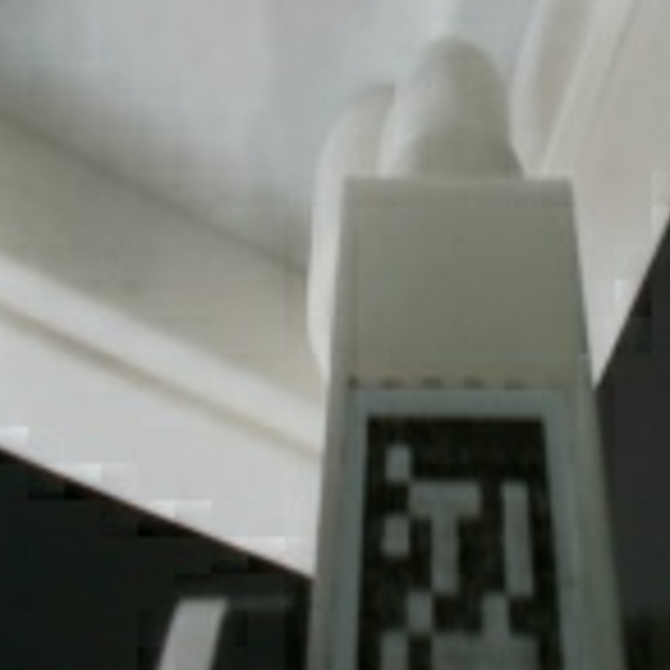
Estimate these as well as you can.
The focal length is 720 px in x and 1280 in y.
- which is nearer, the point at <103, 557> or the point at <71, 240>
= point at <71, 240>
- Find the distance between the point at <43, 282> and the point at <300, 511>. (Unit: cm) Number only.
= 6
- Given 30 cm, is the point at <43, 282> nearer the camera than that? True or false?
= True.
- Tell me the distance from the viewpoint to the point at <222, 277>. (Unit: cm) Number only.
= 16
- Estimate depth: the point at <195, 465>. (Unit: cm) Number only.
= 16
- how far between the point at <195, 465> and the point at <314, 103>
(Unit: cm) Number only.
= 5
- What distance is the point at <314, 103> from the camera at (cm)? Number only.
= 15
